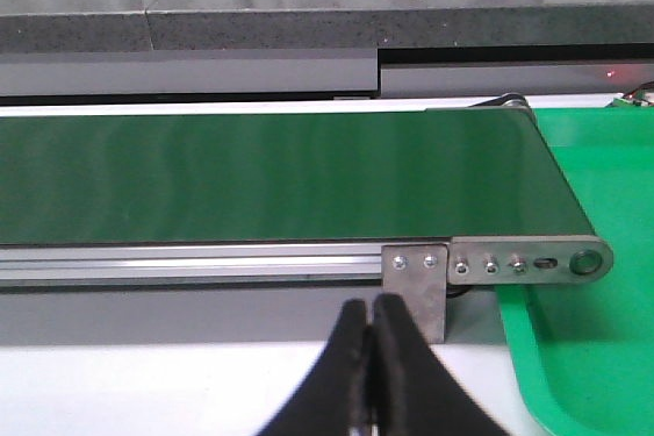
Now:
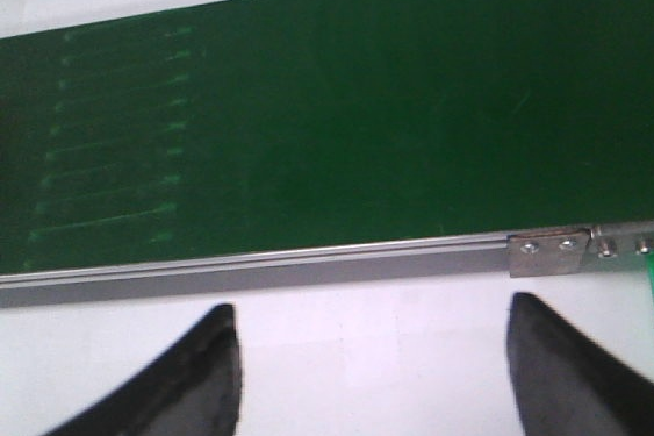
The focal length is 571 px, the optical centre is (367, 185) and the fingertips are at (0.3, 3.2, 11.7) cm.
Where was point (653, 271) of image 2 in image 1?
[507, 325]
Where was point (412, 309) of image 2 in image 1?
[286, 364]
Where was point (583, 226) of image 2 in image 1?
[442, 238]
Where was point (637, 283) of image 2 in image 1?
[497, 352]
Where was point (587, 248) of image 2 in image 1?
[446, 268]
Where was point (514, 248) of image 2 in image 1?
[386, 262]
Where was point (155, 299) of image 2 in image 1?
[21, 347]
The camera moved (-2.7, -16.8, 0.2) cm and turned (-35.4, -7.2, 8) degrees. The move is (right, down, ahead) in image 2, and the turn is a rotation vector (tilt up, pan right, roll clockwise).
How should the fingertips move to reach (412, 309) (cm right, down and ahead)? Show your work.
Same point in image 1: (286, 364)
Lens distortion: small
Without the rotation = (286, 364) rotated by (35.4, 7.2, -8) degrees = (361, 5)
Parallax in y = 5 - 309 = -304 px
Pixels from centre = 5 - 185 = -180 px
Depth = (focal length * move down - pixels from centre * move ahead) / parallax = (571 * (-16.8) - (-180) * 0.2) / (-304) = (-9592.8 - (-36)) / (-304) = -9556.8 / (-304) = 31.4 cm
Right of the camera = (x - centre x) * depth / focal length = (412 - 367) * 31.4 / 571 = 2.5 cm
Down from the camera = (y - centre y) * depth / focal length = (309 - 185) * 31.4 / 571 = 6.8 cm
From the fingertips = (right, down, depth) - fingertips = (2.5, 6.8, 31.4) - (0.3, 3.2, 11.7) = (2.2, 3.6, 19.7) cm
Between the fingers? no
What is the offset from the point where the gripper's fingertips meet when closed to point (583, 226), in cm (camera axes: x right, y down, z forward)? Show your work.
Same point in image 1: (442, 238)
Lens distortion: small
Without the rotation = (442, 238) rotated by (35.4, 7.2, -8) degrees = (517, -170)
Parallax in y = -170 - 226 = -396 px
Pixels from centre = -170 - 185 = -355 px
Depth = (focal length * move down - pixels from centre * move ahead) / parallax = (571 * (-16.8) - (-355) * 0.2) / (-396) = (-9592.8 - (-71)) / (-396) = -9521.8 / (-396) = 24.0 cm
Right of the camera = (x - centre x) * depth / focal length = (583 - 367) * 24.0 / 571 = 9.1 cm
Down from the camera = (y - centre y) * depth / focal length = (226 - 185) * 24.0 / 571 = 1.7 cm
From the fingertips = (right, down, depth) - fingertips = (9.1, 1.7, 24.0) - (0.3, 3.2, 11.7) = (8.8, -1.5, 12.3) cm
Between the fingers? no
